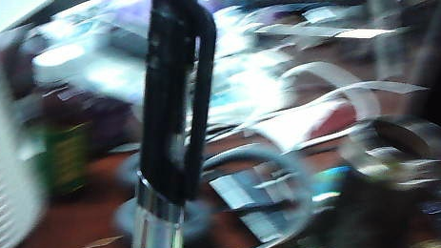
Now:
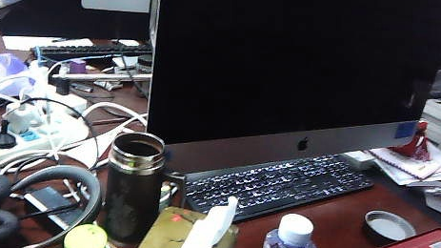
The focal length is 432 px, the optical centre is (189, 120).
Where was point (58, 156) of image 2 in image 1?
[249, 130]
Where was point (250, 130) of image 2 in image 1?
out of view
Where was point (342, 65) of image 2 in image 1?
out of view
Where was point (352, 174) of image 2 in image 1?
out of view
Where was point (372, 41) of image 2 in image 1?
out of view
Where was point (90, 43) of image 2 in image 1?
out of view
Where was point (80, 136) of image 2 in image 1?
[274, 107]
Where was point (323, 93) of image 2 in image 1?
out of view
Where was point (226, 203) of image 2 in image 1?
out of view
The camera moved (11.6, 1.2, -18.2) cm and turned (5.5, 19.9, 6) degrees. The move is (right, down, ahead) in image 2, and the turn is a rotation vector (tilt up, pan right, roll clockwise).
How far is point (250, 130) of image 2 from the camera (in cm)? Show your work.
In image 1: out of view, so can't triangulate
Depth ~ 75.4 cm
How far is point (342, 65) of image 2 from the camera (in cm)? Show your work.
In image 1: out of view, so can't triangulate
Depth ~ 79.7 cm
